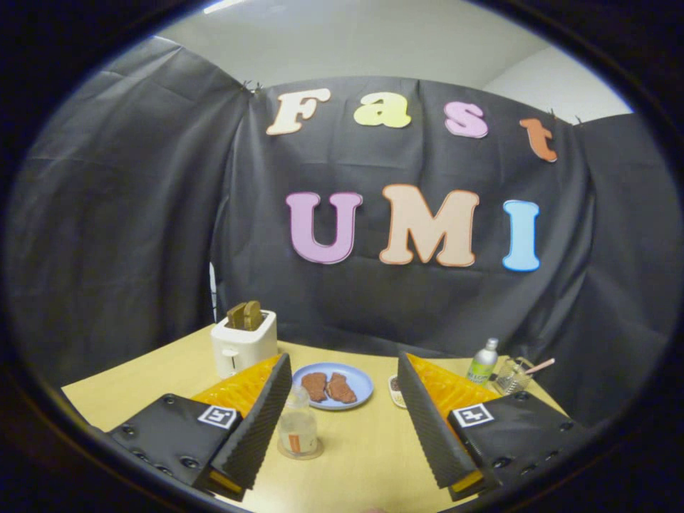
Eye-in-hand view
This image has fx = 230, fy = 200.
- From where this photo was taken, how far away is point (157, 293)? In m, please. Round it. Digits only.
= 0.68
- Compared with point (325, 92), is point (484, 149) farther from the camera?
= no
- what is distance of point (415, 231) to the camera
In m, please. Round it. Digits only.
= 0.79
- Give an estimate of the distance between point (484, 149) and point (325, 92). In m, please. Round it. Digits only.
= 0.78
